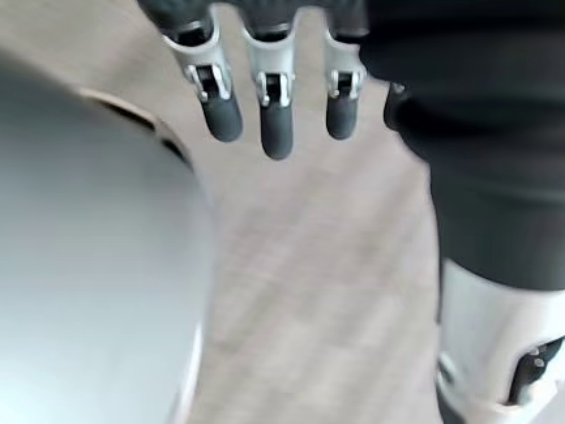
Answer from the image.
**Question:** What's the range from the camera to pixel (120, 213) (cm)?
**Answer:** It's about 9.5 centimeters away.

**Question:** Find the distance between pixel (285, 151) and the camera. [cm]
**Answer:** Maybe 18.7 centimeters.

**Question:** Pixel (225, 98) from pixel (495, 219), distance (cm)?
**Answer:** approx 13.9 centimeters

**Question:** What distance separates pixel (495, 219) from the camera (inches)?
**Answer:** It's roughly 2.3 inches from the lens.

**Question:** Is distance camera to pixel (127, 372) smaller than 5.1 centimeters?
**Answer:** No

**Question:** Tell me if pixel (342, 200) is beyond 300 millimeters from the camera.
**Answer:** Yes

